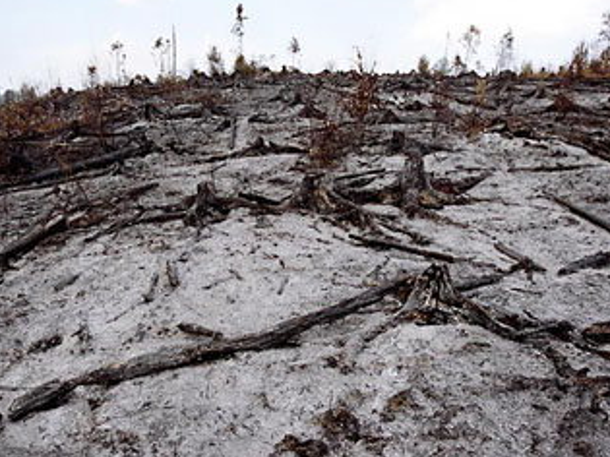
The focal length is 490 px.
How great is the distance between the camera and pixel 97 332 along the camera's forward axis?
3842mm

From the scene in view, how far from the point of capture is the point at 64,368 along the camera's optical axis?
3.38m

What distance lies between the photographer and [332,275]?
179 inches

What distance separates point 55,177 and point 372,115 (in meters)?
6.88

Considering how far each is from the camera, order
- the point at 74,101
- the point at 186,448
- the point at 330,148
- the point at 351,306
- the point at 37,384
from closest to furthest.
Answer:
the point at 186,448 → the point at 37,384 → the point at 351,306 → the point at 330,148 → the point at 74,101

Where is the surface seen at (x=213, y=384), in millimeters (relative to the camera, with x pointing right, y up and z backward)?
(-614, -1036, -3105)

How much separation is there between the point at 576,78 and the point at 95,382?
1667cm

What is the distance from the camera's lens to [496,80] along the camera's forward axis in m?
16.8

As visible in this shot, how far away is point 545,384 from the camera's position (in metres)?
3.07

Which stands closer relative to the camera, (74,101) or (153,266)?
(153,266)

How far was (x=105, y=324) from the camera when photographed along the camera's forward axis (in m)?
3.95

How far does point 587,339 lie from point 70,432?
343 centimetres

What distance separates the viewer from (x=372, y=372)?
3.17 meters

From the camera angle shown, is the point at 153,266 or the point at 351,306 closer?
the point at 351,306

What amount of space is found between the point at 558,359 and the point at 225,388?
6.97 feet

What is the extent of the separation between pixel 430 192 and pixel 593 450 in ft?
14.4

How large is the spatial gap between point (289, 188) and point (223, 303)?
131 inches

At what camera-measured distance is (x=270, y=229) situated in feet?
18.6

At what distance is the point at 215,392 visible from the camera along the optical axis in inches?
119

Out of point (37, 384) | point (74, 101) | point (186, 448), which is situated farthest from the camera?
point (74, 101)

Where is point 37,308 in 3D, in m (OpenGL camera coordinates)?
(-2.54, -0.76, -4.27)

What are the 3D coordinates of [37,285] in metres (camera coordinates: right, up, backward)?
(-2.79, -0.59, -4.70)

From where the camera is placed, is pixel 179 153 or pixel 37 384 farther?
pixel 179 153
